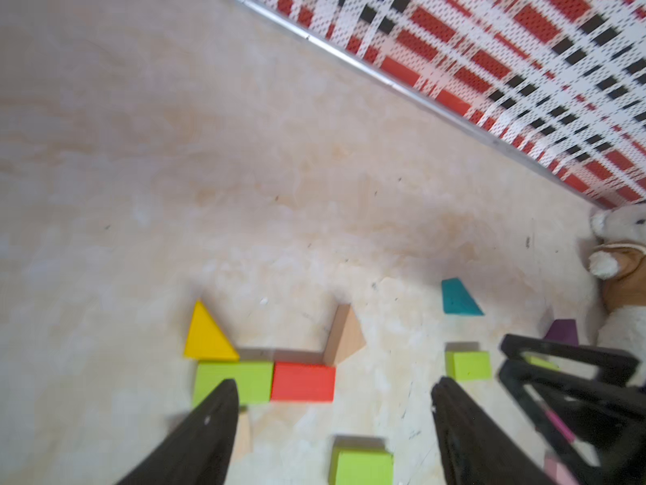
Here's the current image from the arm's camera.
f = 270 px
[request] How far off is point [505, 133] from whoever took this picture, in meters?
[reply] 0.511m
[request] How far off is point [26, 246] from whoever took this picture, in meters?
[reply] 0.215m
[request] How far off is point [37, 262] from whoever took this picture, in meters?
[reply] 0.215m
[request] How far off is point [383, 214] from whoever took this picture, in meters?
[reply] 0.344m
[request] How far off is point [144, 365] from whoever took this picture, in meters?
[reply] 0.223m
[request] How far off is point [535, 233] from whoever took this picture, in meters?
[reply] 0.454m
